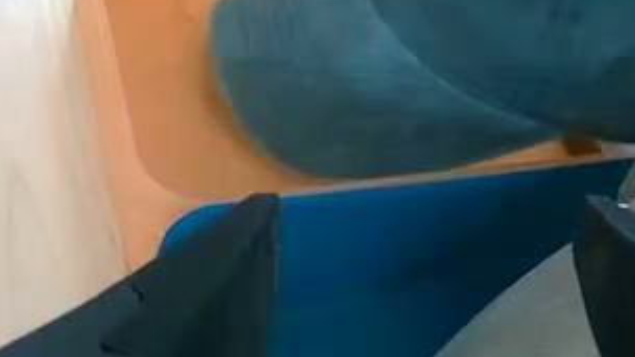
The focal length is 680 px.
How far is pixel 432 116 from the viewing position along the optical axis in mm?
274

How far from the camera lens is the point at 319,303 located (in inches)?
10.44

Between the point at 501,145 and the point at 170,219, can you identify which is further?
the point at 501,145

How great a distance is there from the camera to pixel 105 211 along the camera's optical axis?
26.1 cm

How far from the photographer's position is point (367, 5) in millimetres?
272

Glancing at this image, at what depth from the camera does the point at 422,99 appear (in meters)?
0.271

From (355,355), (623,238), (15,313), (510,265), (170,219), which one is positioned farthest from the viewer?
(510,265)

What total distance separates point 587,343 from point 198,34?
0.227 metres

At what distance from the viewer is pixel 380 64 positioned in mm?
272

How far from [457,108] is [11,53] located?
0.611ft

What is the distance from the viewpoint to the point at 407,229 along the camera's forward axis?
0.247 meters

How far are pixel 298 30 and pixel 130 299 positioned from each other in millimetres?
228

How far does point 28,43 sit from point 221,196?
0.107 meters

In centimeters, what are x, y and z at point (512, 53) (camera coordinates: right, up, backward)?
(7.4, 4.7, -24.9)

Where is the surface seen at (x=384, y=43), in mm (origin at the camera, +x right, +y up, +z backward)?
(27, 55, -270)

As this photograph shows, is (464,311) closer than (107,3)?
Yes

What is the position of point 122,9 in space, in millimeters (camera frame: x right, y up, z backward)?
(-92, 80, -324)

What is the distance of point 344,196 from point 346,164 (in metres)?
0.083

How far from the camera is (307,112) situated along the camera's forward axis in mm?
291

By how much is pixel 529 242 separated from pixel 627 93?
78mm

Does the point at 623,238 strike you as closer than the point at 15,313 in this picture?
Yes

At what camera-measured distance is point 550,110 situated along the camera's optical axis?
258 mm

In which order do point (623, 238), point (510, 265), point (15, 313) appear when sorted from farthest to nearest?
1. point (510, 265)
2. point (15, 313)
3. point (623, 238)
